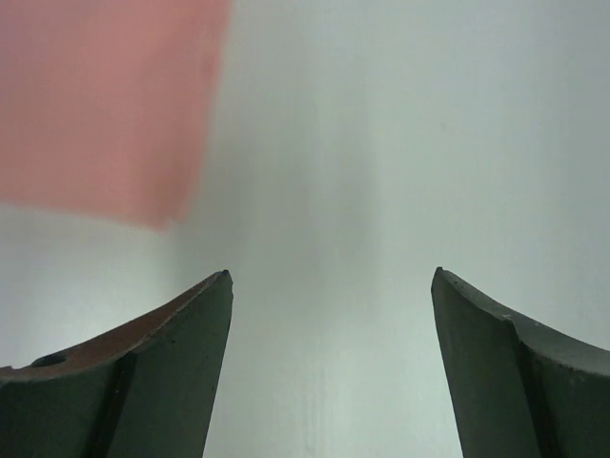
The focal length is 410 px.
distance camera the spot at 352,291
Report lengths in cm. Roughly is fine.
28 centimeters
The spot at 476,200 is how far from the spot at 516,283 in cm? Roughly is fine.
8 centimeters
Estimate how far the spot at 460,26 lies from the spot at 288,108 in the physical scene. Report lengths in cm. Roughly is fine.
17 centimeters
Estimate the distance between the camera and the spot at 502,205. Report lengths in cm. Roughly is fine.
32 centimeters
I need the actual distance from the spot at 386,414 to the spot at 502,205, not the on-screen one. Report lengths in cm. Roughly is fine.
19 centimeters
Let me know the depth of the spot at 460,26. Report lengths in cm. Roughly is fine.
33 centimeters
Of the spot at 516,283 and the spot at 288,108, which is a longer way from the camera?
the spot at 516,283
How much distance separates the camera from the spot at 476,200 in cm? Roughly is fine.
32 centimeters
